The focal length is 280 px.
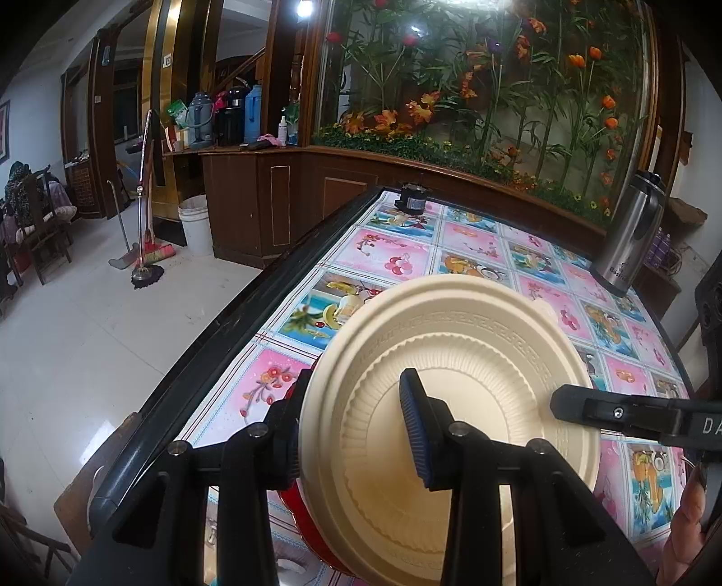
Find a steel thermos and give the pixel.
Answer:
[632, 235]

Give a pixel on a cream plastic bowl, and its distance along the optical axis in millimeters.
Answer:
(469, 388), 140 millimeters

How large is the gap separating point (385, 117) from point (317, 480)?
1.399 m

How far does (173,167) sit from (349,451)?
2075 millimetres

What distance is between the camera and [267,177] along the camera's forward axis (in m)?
1.288

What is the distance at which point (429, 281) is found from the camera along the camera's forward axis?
13.0cm

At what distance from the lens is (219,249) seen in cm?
162.2

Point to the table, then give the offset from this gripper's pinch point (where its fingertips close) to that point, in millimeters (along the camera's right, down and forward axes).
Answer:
(397,257), offset (57, -105, 284)

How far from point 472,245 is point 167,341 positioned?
134.2 centimetres

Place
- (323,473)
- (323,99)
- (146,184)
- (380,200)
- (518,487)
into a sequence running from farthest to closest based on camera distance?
1. (146,184)
2. (323,99)
3. (380,200)
4. (323,473)
5. (518,487)

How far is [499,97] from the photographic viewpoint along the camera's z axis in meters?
0.906

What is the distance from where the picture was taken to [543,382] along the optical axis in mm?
124

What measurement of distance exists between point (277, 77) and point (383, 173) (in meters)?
0.828

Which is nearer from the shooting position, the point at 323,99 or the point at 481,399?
the point at 481,399

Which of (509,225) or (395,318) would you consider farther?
(509,225)

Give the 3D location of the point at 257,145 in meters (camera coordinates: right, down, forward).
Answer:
(-0.536, -0.829, 1.210)

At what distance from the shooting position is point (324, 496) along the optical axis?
7.7cm

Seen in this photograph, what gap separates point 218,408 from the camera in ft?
0.647

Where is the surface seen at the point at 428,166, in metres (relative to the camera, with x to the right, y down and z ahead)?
(0.316, -0.639, 1.153)

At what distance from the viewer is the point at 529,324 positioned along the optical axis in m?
0.128
